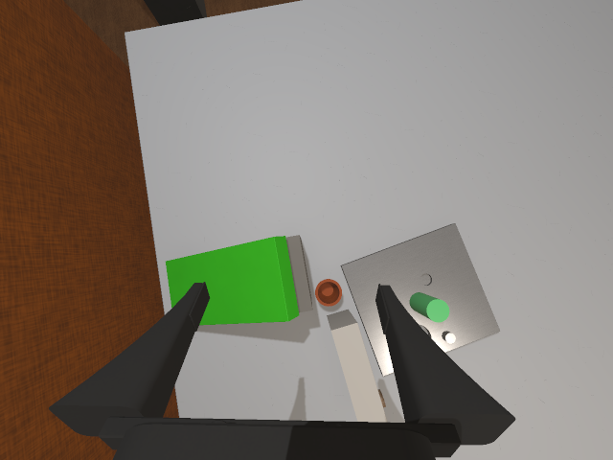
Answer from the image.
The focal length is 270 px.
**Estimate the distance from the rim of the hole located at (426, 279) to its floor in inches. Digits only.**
0.2

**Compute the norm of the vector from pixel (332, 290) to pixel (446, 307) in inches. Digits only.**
7.2

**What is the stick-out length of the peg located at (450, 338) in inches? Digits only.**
0.5

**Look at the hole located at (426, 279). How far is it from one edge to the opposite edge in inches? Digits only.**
0.8

